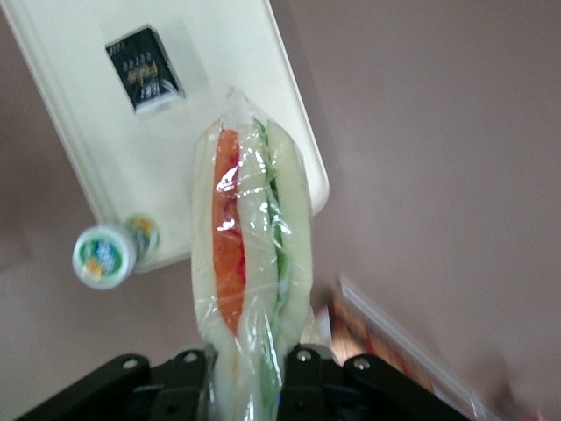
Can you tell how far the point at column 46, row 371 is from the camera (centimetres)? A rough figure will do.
about 44 cm
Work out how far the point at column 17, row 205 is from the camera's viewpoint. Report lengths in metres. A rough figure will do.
about 0.40 m
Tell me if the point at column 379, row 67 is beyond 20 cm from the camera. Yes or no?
yes
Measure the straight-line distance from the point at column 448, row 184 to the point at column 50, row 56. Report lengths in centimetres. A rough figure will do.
about 47 cm
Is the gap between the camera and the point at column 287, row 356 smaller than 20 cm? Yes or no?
yes
